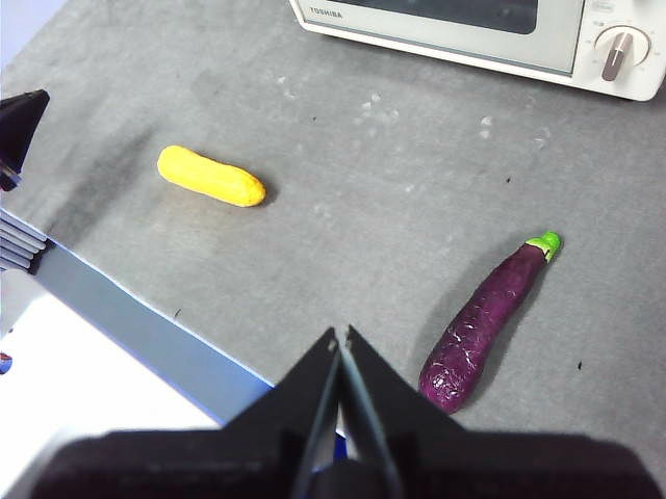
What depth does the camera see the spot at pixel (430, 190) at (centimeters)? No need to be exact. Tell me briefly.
About 43 centimetres from the camera.

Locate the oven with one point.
(467, 27)

